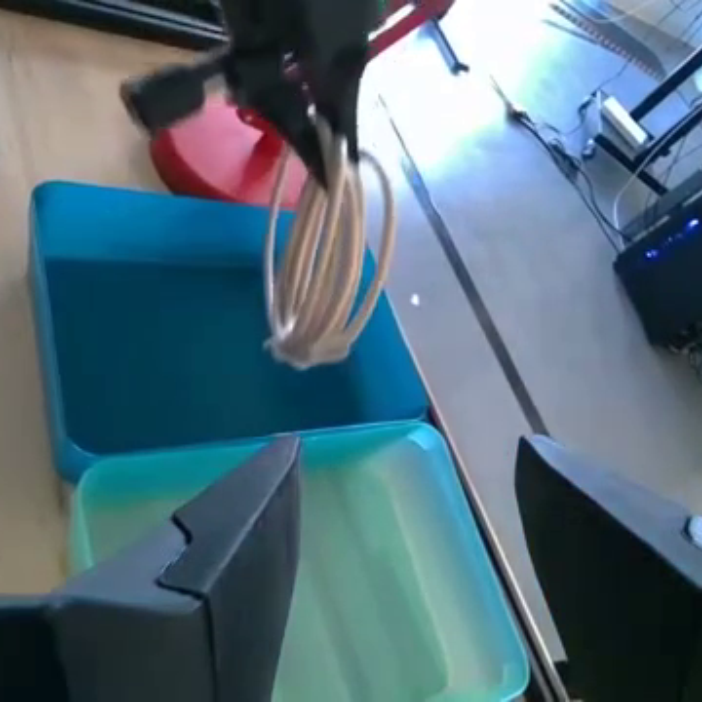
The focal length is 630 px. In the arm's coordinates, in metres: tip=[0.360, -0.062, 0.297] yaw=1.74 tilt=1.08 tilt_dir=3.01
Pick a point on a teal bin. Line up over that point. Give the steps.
Teal bin: at (400, 630)
Where the gripper would land: (95, 701)
Error right in the picture ≈ 0.194 m
Error up in the picture ≈ 0.059 m
Picture right, in the arm's axes = (cos(yaw), sin(yaw)) = (cos(1.74), sin(1.74)) = (-0.168, 0.986)
Picture up, in the arm's axes = (-sin(yaw), cos(yaw)) = (-0.986, -0.168)
Move = error right · picture right + error up · picture up = 0.194 · (-0.168, 0.986) + 0.059 · (-0.986, -0.168) = (-0.091, 0.181) m
Target = tip + move = (0.360, -0.062) + (-0.091, 0.181) = (0.269, 0.119) m
Length of the move = √((-0.091)² + 0.181²) = 0.203 m
Lined up before moving (within 0.02 m)? 0.203 ≥ 0.02, so no
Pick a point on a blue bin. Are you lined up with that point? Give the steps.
Blue bin: at (166, 379)
Where the gripper would land: (95, 701)
Error right in the picture ≈ 0.000 m
Error up in the picture ≈ 0.200 m
Picture right, in the arm's axes = (cos(yaw), sin(yaw)) = (cos(1.74), sin(1.74)) = (-0.168, 0.986)
Picture up, in the arm's axes = (-sin(yaw), cos(yaw)) = (-0.986, -0.168)
Move = error right · picture right + error up · picture up = 0.000 · (-0.168, 0.986) + 0.200 · (-0.986, -0.168) = (-0.197, -0.034) m
Target = tip + move = (0.360, -0.062) + (-0.197, -0.034) = (0.163, -0.096) m
Length of the move = √((-0.197)² + (-0.034)²) = 0.200 m
Lined up (within 0.02 m)? 0.200 ≥ 0.02, so no
